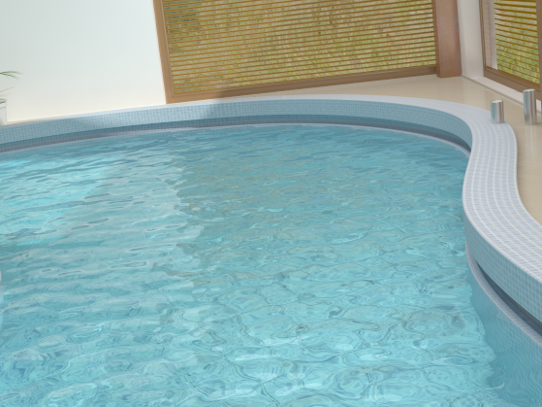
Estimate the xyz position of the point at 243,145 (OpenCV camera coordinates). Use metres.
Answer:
(-0.33, -0.70, 10.24)

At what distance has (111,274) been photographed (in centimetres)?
594

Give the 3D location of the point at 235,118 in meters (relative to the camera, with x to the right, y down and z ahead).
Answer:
(-0.50, -1.16, 11.79)

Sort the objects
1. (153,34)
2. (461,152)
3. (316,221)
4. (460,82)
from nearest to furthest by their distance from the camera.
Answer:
(316,221)
(461,152)
(460,82)
(153,34)

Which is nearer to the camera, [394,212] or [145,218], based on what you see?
[394,212]

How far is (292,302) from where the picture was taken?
16.6 ft

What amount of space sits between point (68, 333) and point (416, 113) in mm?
5674

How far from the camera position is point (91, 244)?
265 inches

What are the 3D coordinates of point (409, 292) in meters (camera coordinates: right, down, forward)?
(0.79, 0.51, 5.03)

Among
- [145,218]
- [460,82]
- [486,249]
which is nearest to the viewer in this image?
[486,249]

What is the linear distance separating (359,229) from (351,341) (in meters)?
1.98

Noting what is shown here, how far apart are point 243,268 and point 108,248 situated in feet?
4.41

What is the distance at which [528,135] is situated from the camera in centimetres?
771

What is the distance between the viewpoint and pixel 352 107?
34.7ft

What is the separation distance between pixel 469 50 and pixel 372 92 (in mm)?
1504

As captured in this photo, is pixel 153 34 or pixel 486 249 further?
pixel 153 34

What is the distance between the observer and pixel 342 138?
997cm

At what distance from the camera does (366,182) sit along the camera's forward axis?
25.5 ft

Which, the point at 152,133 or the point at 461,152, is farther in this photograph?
the point at 152,133

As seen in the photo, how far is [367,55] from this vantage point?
1925 cm

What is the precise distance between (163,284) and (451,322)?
1954mm

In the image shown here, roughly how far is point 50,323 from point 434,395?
2.41 meters

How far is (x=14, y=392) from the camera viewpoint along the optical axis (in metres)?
4.26
